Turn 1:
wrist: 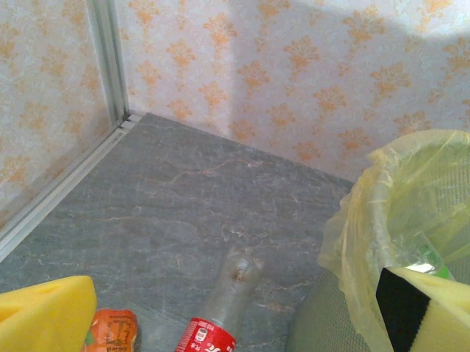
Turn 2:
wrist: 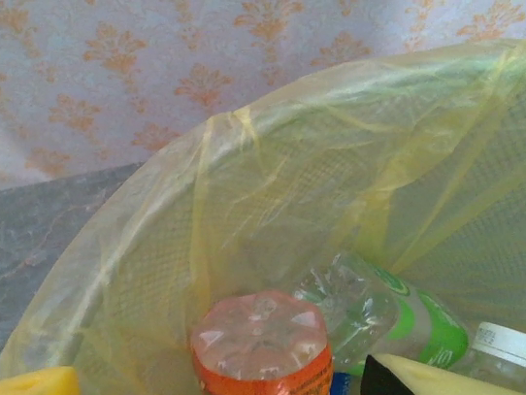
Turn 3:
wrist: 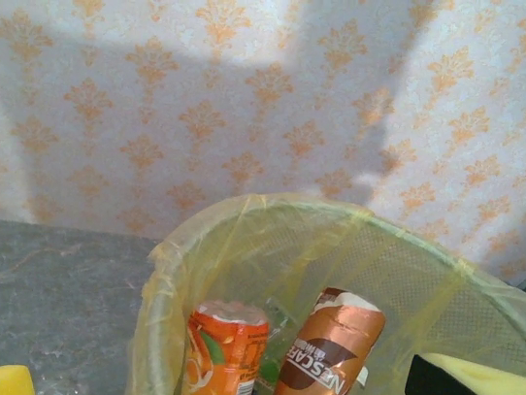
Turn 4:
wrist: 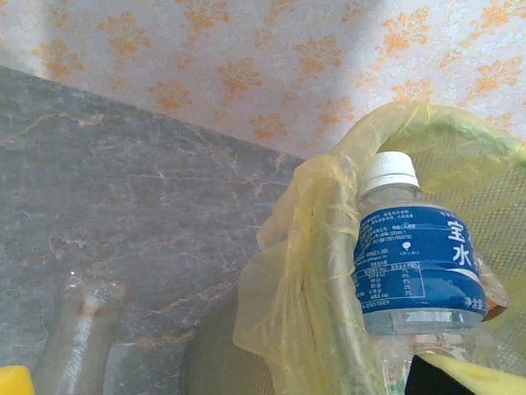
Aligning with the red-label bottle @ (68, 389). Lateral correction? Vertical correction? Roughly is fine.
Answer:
Left 118 millimeters, down 168 millimeters
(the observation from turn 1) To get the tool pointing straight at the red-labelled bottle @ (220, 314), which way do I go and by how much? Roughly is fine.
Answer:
Left 17 millimeters, down 227 millimeters
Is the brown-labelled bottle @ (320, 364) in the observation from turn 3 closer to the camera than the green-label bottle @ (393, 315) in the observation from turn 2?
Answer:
No
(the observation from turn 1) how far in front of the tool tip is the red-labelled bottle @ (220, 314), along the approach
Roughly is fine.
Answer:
Approximately 168 millimeters
